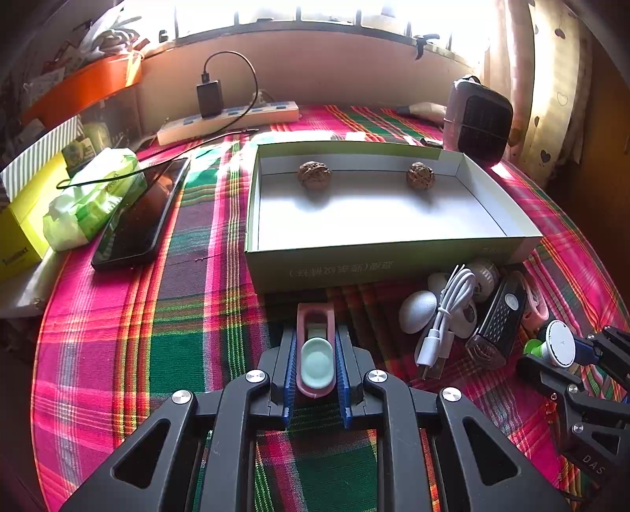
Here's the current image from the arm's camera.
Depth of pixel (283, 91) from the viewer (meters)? Its depth is about 0.443 meters.
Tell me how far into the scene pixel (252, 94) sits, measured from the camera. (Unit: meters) Pixel (252, 94) sits about 0.431 meters away.
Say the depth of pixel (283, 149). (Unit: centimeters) Its depth is about 21.1 centimeters.
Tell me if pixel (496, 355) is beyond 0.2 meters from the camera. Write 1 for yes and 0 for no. 0
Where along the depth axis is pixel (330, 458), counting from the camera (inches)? I'd estimate 3.4 inches.
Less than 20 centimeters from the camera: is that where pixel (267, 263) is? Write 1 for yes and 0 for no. 1
